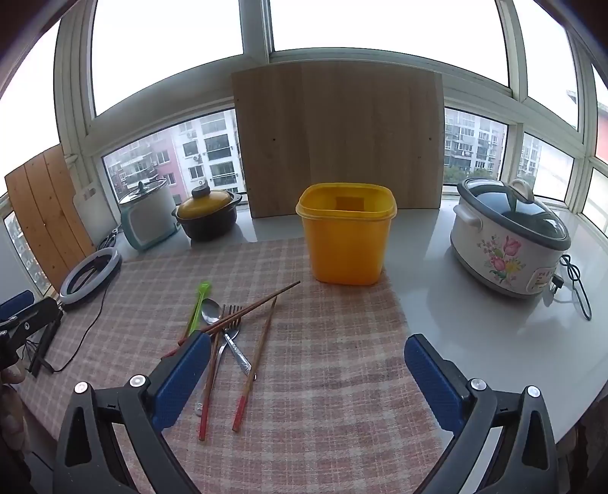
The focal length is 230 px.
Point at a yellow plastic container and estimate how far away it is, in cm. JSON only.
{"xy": [345, 218], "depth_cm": 30.0}
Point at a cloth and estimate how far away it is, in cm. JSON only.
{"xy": [338, 415], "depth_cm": 22.6}
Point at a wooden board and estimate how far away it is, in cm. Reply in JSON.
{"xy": [323, 121], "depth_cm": 49.2}
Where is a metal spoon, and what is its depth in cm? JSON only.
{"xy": [209, 307], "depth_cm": 35.7}
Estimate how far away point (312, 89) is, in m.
0.447
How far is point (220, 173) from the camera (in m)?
0.681
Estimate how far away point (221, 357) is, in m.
0.300
